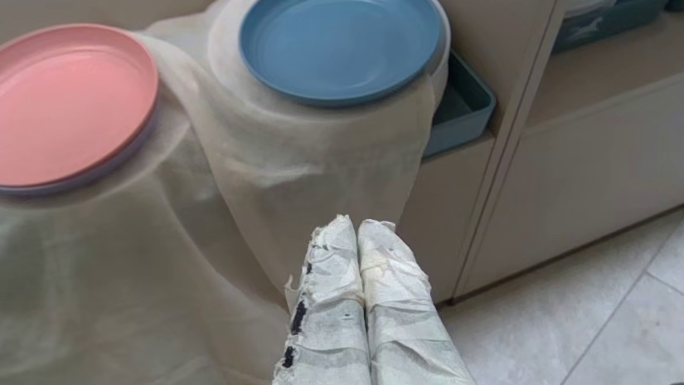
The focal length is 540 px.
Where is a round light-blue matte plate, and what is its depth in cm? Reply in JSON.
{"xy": [341, 31], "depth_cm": 55.3}
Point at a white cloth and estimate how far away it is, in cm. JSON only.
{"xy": [21, 340], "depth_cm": 46.1}
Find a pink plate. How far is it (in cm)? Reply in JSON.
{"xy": [50, 105], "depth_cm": 50.1}
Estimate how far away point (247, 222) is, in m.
0.512
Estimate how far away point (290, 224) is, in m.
0.531
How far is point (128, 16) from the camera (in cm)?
67.3
